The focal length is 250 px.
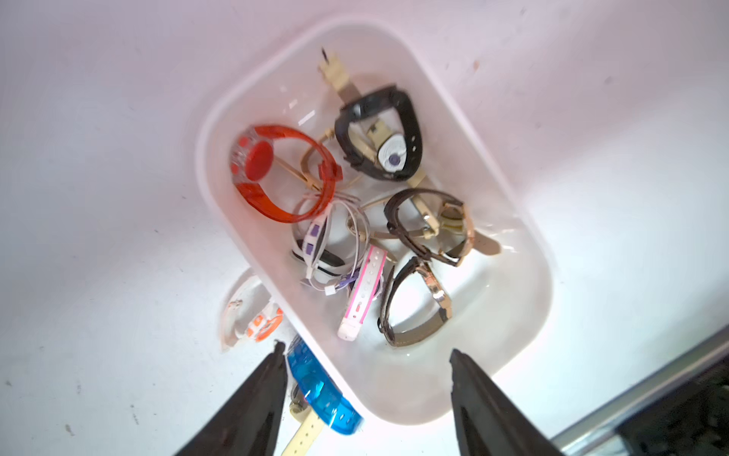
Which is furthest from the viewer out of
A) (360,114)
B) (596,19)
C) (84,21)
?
(596,19)

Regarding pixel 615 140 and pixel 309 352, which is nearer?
pixel 309 352

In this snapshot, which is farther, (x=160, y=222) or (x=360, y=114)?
(x=160, y=222)

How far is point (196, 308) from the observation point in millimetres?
226

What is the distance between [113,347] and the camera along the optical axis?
223 mm

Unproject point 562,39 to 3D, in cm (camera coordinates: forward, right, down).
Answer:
(23.5, 18.3, -16.1)

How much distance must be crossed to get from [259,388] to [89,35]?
0.315 m

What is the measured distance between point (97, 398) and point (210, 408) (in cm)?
9.7

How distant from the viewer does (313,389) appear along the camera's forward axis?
0.176m

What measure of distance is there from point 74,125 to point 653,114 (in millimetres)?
524

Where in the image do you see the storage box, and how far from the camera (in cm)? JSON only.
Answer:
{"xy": [505, 316], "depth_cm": 20.1}

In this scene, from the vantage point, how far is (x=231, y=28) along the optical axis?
0.726 ft

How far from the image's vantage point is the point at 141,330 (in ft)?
0.734

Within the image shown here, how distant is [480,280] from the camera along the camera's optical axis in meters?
0.235

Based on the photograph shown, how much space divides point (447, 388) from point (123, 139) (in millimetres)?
325

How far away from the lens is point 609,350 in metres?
0.246

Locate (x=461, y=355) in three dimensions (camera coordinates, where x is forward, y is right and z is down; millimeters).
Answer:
(90, 34, 43)

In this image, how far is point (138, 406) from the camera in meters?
0.225
